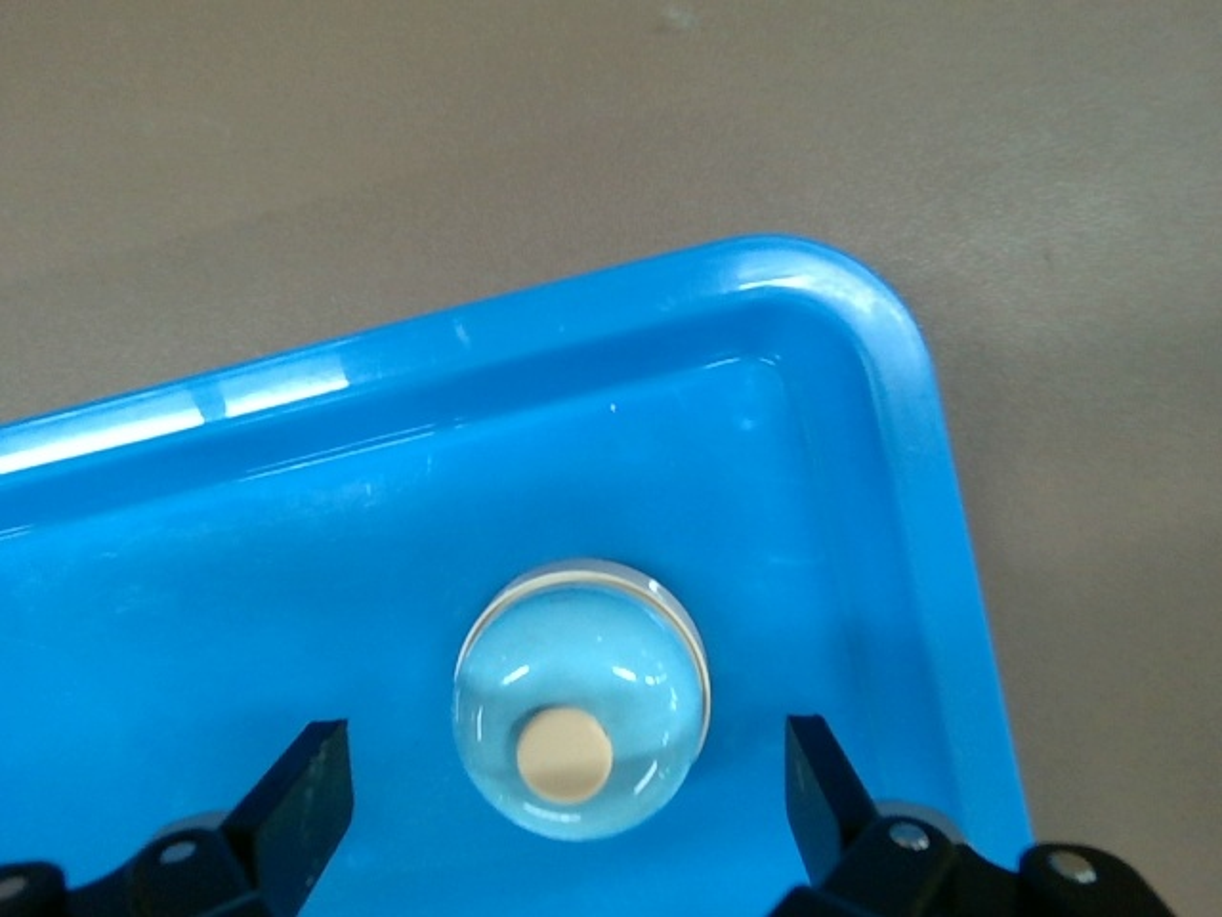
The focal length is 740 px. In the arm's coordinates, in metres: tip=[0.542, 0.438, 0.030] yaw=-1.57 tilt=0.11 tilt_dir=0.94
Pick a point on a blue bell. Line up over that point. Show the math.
Blue bell: at (579, 723)
Spot straight below the gripper: (566, 730)
Offset right in the picture ~ 0.004 m
Offset up in the picture ~ 0.008 m
Picture right, in the arm's axes = (cos(yaw), sin(yaw)) = (cos(-1.57), sin(-1.57)) = (0.001, -1.000)
Picture up, in the arm's axes = (-sin(yaw), cos(yaw)) = (1.000, 0.001)
Move = offset right * picture right + offset up * picture up = 0.004 * (0.001, -1.000) + 0.008 * (1.000, 0.001) = (0.008, -0.004) m
New position = tip + move = (0.542, 0.438) + (0.008, -0.004) = (0.550, 0.434) m
Distance to move = sqrt(0.008**2 + (-0.004)**2) = 0.009 m
Lined up to begin with (within 0.02 m)? 0.009 < 0.02, so yes
